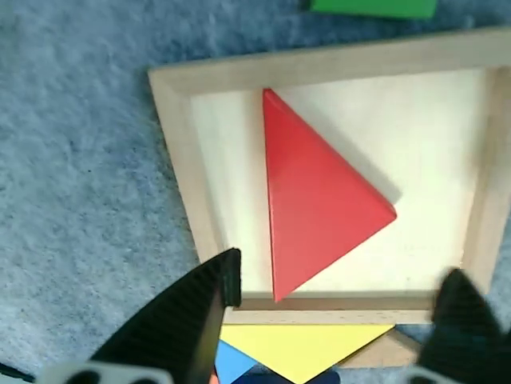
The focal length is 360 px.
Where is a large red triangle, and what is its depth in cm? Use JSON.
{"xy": [319, 201], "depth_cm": 13.7}
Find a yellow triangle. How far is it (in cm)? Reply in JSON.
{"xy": [303, 345], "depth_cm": 18.0}
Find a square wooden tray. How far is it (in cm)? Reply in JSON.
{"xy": [177, 153], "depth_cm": 13.3}
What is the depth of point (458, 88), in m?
0.119
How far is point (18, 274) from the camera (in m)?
0.186
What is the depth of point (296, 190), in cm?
13.5
